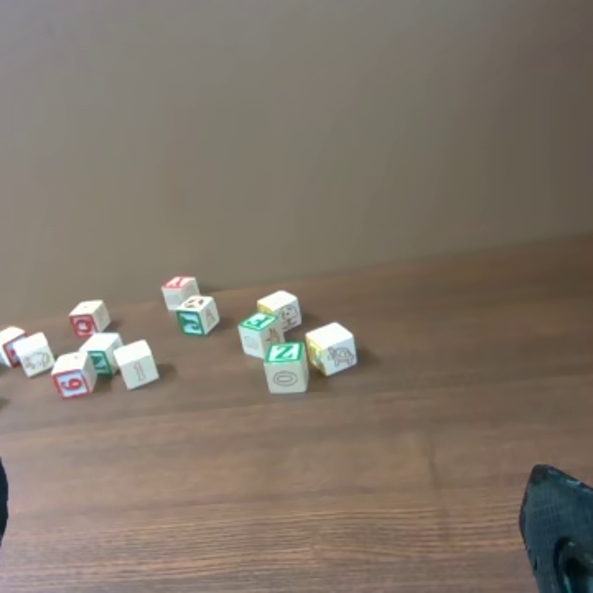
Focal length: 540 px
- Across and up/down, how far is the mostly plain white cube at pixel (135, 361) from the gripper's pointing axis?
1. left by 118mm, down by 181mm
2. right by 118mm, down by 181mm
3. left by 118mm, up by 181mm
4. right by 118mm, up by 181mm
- 1.
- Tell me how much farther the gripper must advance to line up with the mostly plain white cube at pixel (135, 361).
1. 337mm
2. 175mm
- 1.
